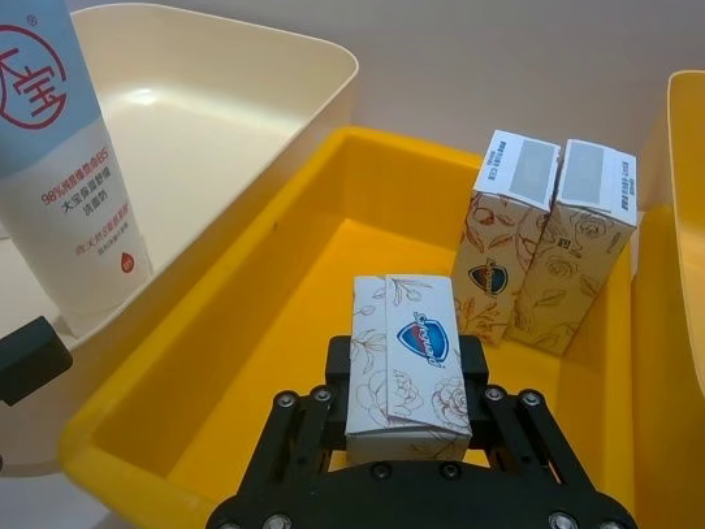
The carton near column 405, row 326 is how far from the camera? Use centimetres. Around 16.1 cm.
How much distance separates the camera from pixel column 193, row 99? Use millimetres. Estimated at 471 mm.
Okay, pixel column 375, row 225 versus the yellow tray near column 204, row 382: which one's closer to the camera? The yellow tray near column 204, row 382 is nearer the lens.
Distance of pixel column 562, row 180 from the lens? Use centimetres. It's roughly 23.2 cm from the lens.
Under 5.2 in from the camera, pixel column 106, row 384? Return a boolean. False
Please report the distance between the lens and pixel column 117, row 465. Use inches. Its depth is about 6.4 in.
